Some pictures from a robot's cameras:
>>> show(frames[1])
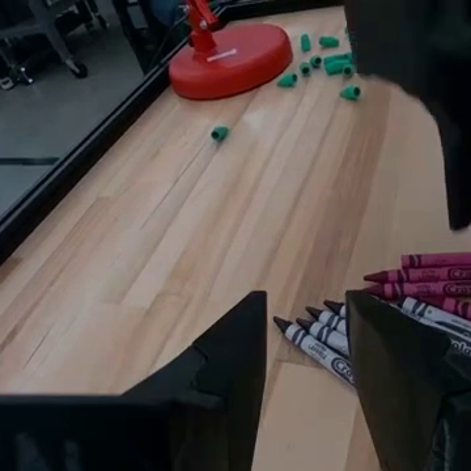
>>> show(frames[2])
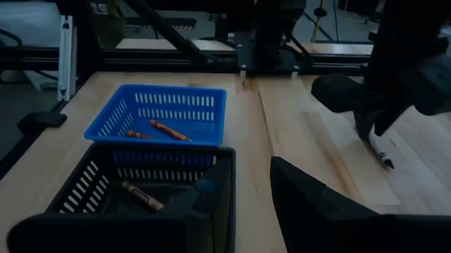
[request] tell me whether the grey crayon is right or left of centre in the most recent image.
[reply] right
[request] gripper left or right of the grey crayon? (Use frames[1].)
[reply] left
